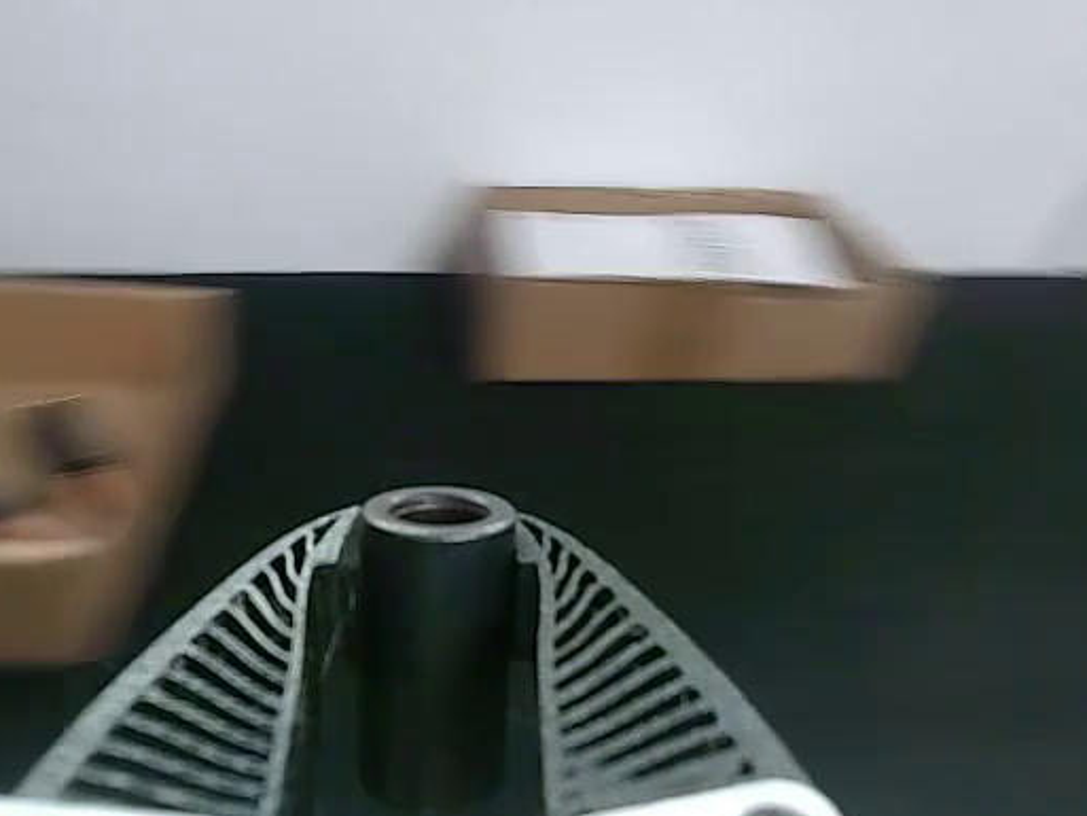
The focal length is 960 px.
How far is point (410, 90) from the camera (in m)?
0.47
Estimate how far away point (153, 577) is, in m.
0.31
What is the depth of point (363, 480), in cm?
36.1
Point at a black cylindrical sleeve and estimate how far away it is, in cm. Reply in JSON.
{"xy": [437, 664], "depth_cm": 12.0}
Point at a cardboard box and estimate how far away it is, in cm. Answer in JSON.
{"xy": [683, 329], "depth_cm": 41.6}
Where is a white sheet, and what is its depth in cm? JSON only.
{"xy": [672, 244], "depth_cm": 46.2}
